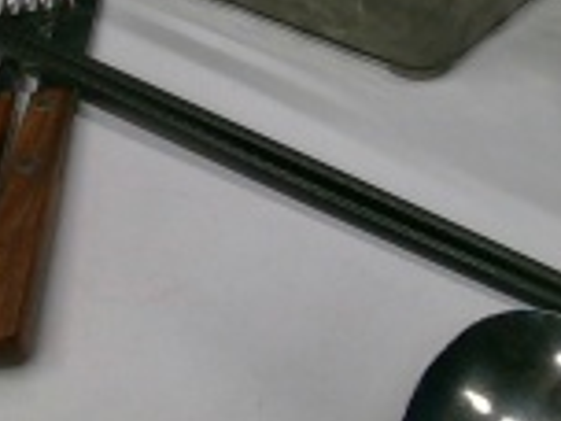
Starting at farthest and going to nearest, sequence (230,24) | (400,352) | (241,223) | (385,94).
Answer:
(230,24) > (385,94) > (241,223) > (400,352)

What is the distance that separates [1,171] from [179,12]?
9.7cm

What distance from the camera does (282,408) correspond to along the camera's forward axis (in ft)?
0.536

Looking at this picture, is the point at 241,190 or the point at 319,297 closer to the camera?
the point at 319,297

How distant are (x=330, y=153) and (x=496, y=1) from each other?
2.77 inches

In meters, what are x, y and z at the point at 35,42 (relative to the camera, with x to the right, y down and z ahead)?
(-0.078, -0.053, 0.253)

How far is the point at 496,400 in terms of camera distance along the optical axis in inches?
5.79

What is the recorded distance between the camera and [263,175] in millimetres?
213

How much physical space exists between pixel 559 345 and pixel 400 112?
0.323 ft

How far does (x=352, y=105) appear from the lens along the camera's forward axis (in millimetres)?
236

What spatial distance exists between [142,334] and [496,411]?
7.7 centimetres

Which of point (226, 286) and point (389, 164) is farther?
point (389, 164)

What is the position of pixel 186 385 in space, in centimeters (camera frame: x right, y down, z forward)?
(-2.0, 3.8, 16.8)

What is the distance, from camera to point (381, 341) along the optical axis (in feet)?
0.573

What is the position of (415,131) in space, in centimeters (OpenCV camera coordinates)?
(3.5, -2.1, 22.6)

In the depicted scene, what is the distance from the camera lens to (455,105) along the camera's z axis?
0.763ft

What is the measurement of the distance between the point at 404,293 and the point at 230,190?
5.5 cm

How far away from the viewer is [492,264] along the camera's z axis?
0.183 m

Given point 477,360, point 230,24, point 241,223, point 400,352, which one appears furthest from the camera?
point 230,24

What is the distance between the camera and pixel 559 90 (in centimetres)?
23.3

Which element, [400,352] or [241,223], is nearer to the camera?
[400,352]

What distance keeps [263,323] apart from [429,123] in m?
0.080

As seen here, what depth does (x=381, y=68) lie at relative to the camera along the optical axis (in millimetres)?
247
